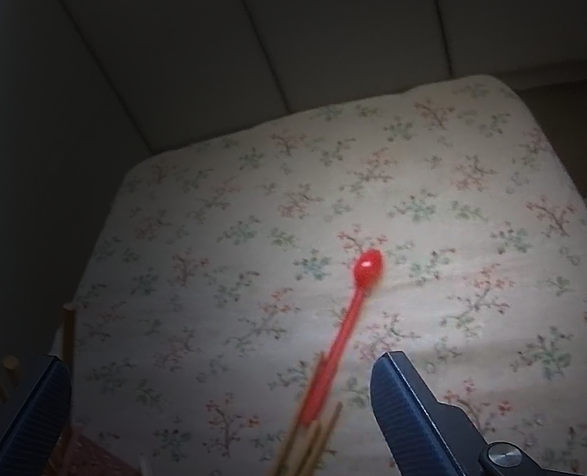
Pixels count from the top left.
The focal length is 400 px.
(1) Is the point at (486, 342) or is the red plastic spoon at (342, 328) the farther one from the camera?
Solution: The red plastic spoon at (342, 328) is farther.
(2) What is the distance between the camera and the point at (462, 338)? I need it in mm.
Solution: Its depth is about 322mm.
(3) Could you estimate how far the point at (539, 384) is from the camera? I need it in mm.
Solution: The camera is 275mm from the point at (539, 384).
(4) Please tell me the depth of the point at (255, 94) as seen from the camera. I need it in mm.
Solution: 1040mm or so.
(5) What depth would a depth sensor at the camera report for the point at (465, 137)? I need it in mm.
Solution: Roughly 465mm.
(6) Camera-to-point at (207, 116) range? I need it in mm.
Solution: 1088mm.
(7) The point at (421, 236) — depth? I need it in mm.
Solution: Approximately 398mm.
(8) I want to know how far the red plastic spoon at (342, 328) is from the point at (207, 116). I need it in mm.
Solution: approx 856mm
